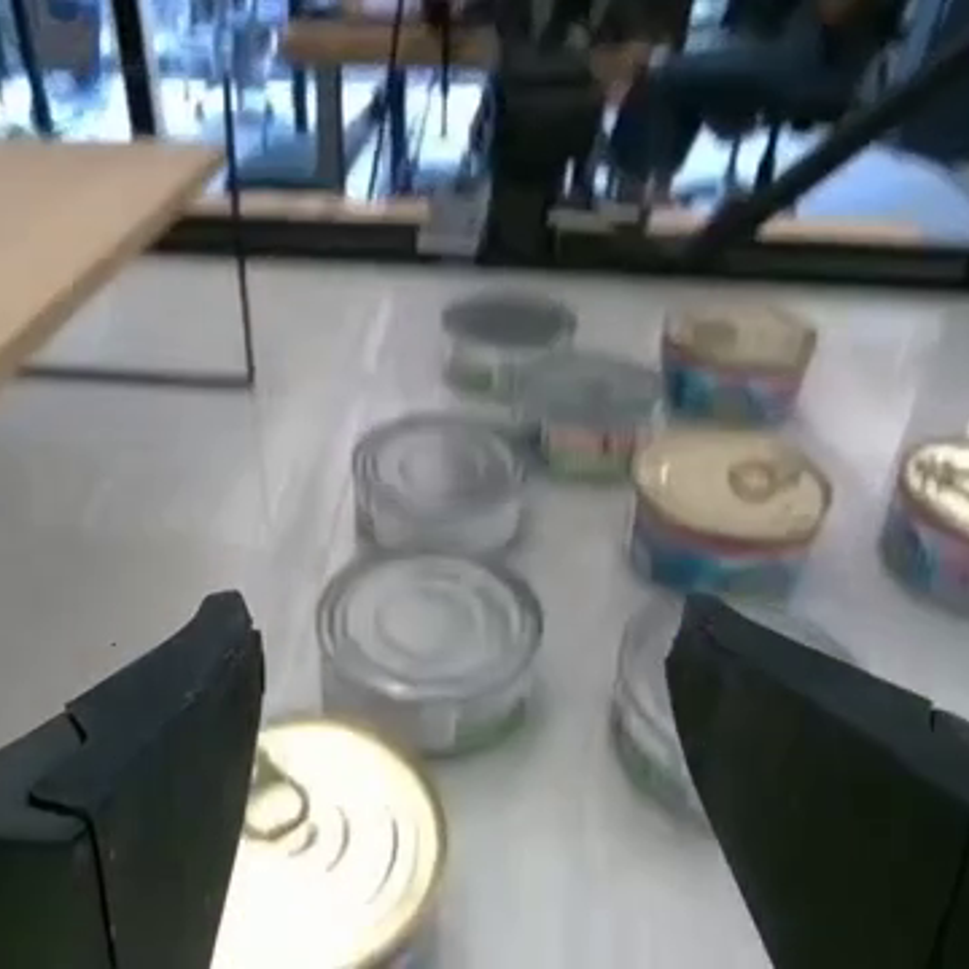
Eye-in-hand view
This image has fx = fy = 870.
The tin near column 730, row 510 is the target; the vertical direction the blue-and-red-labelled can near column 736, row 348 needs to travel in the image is down.
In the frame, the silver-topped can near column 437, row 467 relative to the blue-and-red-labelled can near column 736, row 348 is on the left.
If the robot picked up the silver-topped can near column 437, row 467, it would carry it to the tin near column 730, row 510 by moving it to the right in the frame.
